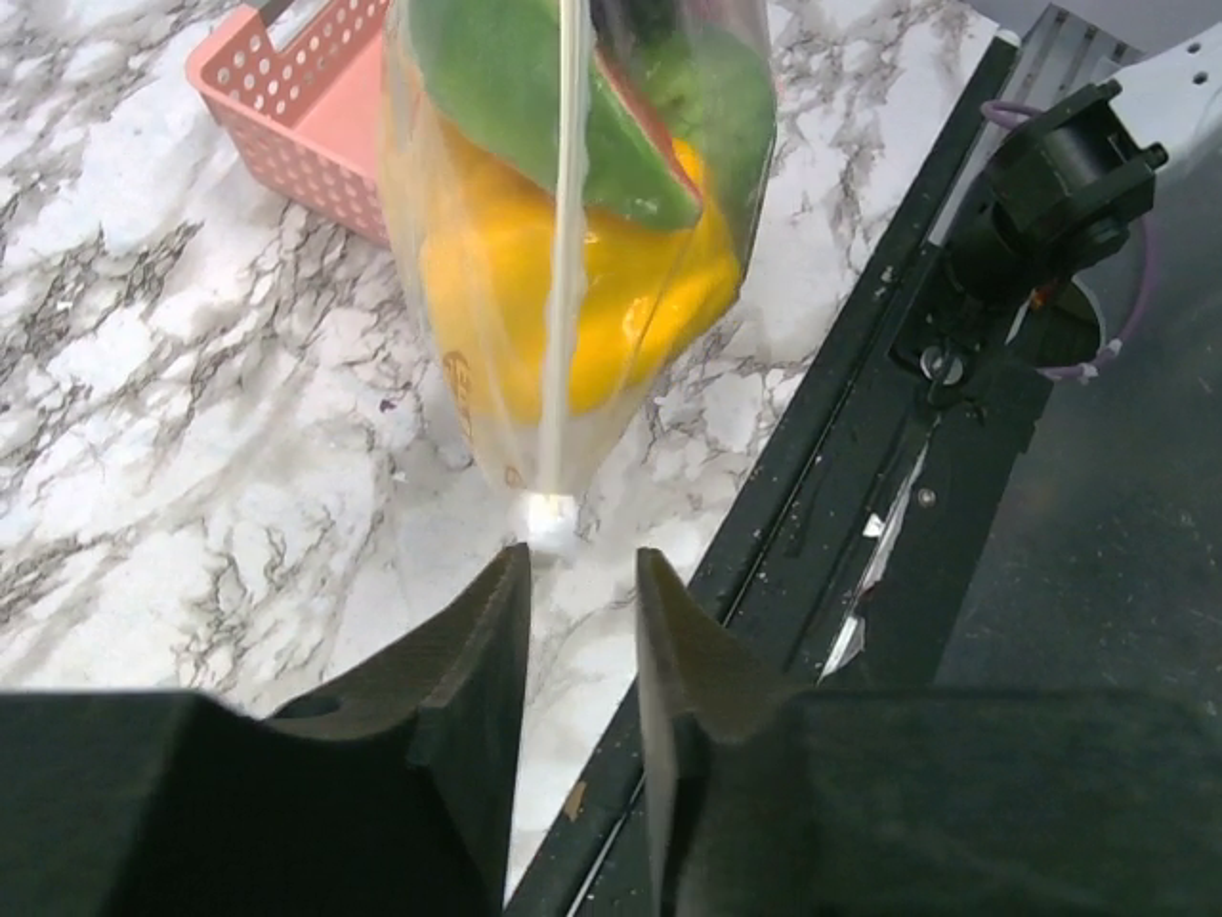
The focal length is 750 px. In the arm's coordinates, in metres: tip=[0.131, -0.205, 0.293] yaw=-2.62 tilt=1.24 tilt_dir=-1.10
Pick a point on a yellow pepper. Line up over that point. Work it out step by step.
Yellow pepper: at (659, 287)
Going straight down, the gripper lands at: (521, 682)
Gap right in the picture ≈ 0.016 m
Gap up in the picture ≈ 0.064 m
Picture right, in the arm's axes = (cos(yaw), sin(yaw)) = (cos(-2.62), sin(-2.62)) = (-0.867, -0.498)
Picture up, in the arm's axes = (-sin(yaw), cos(yaw)) = (0.498, -0.867)
Move = gap right × picture right + gap up × picture up = 0.016 × (-0.867, -0.498) + 0.064 × (0.498, -0.867) = (0.018, -0.063) m
Target = tip + move = (0.131, -0.205) + (0.018, -0.063) = (0.149, -0.268) m
Distance to move = √(0.018² + (-0.063)²) = 0.066 m
Lined up before the move (within 0.02 m)? 0.066 ≥ 0.02, so no
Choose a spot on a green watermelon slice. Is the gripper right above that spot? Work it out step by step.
Green watermelon slice: at (485, 56)
Going straight down, the gripper lands at: (521, 682)
Gap right in the picture ≈ -0.026 m
Gap up in the picture ≈ 0.093 m
Picture right, in the arm's axes = (cos(yaw), sin(yaw)) = (cos(-2.62), sin(-2.62)) = (-0.867, -0.498)
Picture up, in the arm's axes = (-sin(yaw), cos(yaw)) = (0.498, -0.867)
Move = gap right × picture right + gap up × picture up = -0.026 × (-0.867, -0.498) + 0.093 × (0.498, -0.867) = (0.069, -0.068) m
Target = tip + move = (0.131, -0.205) + (0.069, -0.068) = (0.200, -0.273) m
Distance to move = √(0.069² + (-0.068)²) = 0.097 m
Lined up (within 0.02 m)? 0.097 ≥ 0.02, so no
